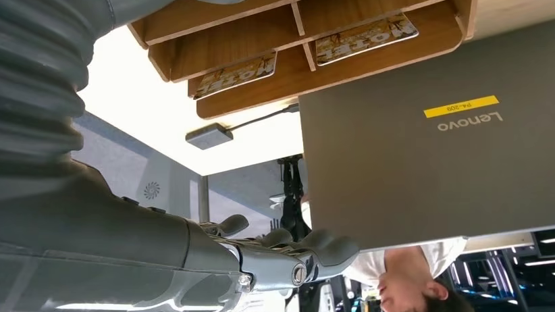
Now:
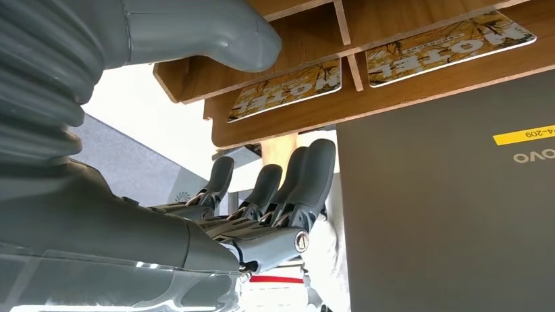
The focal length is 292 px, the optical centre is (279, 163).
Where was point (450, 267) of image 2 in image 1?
[389, 211]
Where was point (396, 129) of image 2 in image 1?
[349, 107]
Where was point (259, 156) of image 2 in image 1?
[229, 138]
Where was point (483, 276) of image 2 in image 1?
[413, 216]
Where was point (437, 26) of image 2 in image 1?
[364, 23]
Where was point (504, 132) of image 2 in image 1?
[431, 107]
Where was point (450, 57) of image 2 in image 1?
[368, 45]
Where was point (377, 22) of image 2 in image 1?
[324, 19]
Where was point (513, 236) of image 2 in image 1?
[434, 185]
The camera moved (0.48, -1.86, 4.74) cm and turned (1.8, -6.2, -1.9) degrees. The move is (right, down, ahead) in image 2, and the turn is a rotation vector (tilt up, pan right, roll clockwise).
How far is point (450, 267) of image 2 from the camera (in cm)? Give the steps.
Same point in image 1: (389, 211)
Lens distortion: small
Without the rotation = (389, 211) rotated by (-1.8, 6.2, 1.9) degrees = (426, 227)
Parallax in y = 227 − 267 = -40 px
Pixels from centre = 227 − 163 = 64 px
Depth = (focal length × move down − pixels from centre × move ahead) / parallax = (292 × (-1.86) − 64 × 4.74) / (-40) = (-543.12 − 303.36) / (-40) = -846.48 / (-40) = 21.2 cm
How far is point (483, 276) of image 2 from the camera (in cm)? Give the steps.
Same point in image 1: (413, 216)
Lens distortion: small
Without the rotation = (413, 216) rotated by (-1.8, 6.2, 1.9) degrees = (452, 234)
Parallax in y = 234 − 276 = -42 px
Pixels from centre = 234 − 163 = 71 px
Depth = (focal length × move down − pixels from centre × move ahead) / parallax = (292 × (-1.86) − 71 × 4.74) / (-42) = (-543.12 − 336.54) / (-42) = -879.66 / (-42) = 20.9 cm
